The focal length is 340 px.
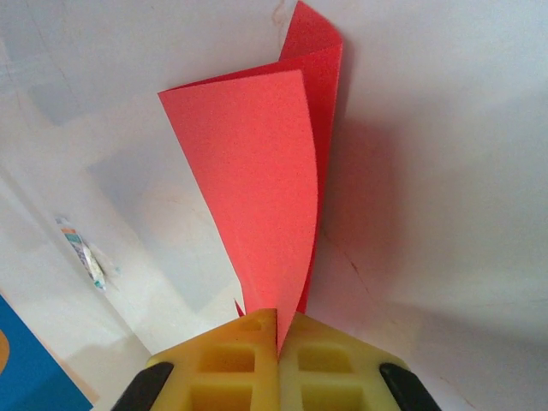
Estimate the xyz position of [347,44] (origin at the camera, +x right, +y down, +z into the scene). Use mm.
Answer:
(16, -35, 72)

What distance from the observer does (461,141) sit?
6.7 centimetres

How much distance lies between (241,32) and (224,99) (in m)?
0.02

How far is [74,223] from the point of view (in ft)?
1.44

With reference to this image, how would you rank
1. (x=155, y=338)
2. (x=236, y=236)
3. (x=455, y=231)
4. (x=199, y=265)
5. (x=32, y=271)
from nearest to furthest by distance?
(x=455, y=231) < (x=236, y=236) < (x=199, y=265) < (x=155, y=338) < (x=32, y=271)

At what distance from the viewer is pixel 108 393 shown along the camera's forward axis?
64.0cm

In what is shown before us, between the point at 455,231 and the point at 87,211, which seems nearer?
the point at 455,231

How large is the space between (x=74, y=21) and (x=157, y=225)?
0.393ft

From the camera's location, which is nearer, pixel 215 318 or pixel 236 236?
pixel 236 236

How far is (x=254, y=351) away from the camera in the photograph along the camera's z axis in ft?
0.23

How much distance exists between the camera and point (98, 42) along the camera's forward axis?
14.1 cm

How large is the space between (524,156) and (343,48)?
4.1 cm

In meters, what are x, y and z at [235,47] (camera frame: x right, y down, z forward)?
(-0.010, -0.044, 0.093)

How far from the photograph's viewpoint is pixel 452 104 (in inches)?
2.53

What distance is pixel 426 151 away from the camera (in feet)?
0.24

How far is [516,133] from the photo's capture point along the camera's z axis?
0.06m

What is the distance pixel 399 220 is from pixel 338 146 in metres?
0.03
